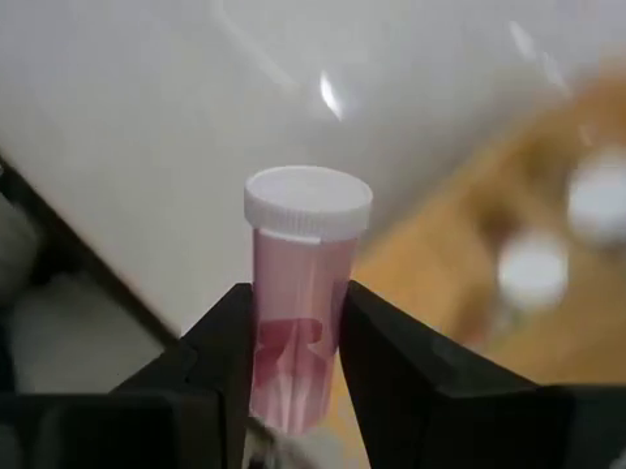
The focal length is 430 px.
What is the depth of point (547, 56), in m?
0.201
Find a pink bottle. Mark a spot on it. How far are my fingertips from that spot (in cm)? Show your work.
Where the fingertips would meet: pixel (303, 305), depth ≈ 10.9 cm
Pink bottle: pixel (307, 201), depth ≈ 7.3 cm
Ahead = object depth - fingertip depth = 7.3 - 10.9 = -3.6 cm
Right of the fingertips ≈ -0.3 cm
Down from the fingertips ≈ -2.4 cm
Total distance = sqrt(ahead^2 + right^2 + down^2) = sqrt((-3.6)^2 + (-0.3)^2 + (-2.4)^2) = 4.3 cm
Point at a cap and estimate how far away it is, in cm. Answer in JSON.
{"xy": [532, 269], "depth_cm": 17.9}
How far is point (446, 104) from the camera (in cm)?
22.1
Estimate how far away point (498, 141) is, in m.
0.218
